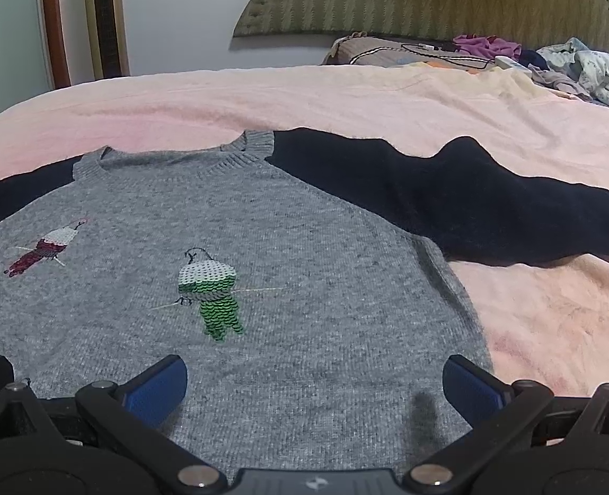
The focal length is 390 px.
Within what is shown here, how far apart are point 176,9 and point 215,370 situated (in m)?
1.494

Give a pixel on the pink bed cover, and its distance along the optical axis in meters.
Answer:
(585, 336), 0.180 meters

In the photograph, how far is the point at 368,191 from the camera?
306mm

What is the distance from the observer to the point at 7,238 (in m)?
0.251

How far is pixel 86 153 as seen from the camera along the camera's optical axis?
0.389 meters

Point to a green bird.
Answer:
(211, 296)

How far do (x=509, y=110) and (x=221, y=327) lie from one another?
0.531 m

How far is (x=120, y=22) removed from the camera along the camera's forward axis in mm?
1092

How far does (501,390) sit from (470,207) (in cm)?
22.0

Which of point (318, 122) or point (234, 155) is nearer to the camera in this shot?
point (234, 155)

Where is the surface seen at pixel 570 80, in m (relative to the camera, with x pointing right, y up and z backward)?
(0.819, 0.535, -0.953)

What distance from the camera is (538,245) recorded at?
24.8cm

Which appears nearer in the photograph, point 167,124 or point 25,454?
point 25,454

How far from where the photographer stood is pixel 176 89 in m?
0.571

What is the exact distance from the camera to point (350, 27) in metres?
1.330

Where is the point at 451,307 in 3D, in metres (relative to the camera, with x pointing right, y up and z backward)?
(0.079, -0.032, -0.202)

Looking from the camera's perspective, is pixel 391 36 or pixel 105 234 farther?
pixel 391 36

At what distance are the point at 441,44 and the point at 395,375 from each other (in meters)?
1.529

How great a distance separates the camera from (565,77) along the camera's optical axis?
98.1cm
